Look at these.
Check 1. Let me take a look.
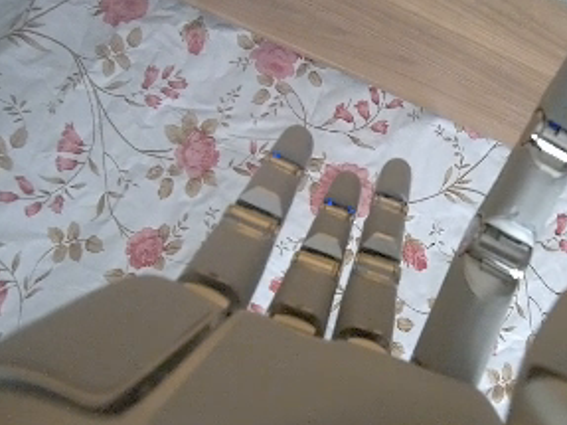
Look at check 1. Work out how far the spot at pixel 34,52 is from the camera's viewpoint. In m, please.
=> 0.675
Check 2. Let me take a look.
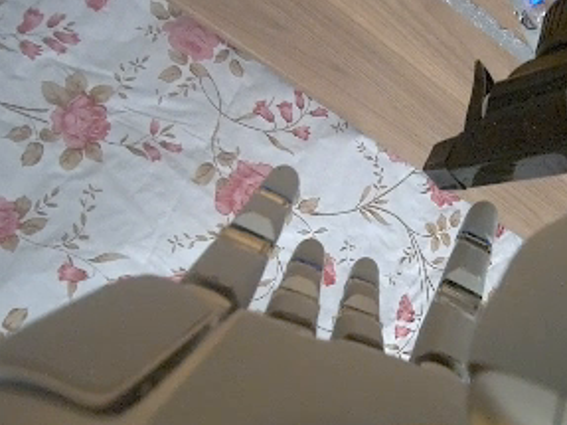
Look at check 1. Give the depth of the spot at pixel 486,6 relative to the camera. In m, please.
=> 0.371
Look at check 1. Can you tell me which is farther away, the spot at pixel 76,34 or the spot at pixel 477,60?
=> spot at pixel 76,34
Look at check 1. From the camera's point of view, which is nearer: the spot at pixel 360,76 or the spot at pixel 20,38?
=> spot at pixel 360,76
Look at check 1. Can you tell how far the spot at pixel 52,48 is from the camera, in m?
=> 0.675
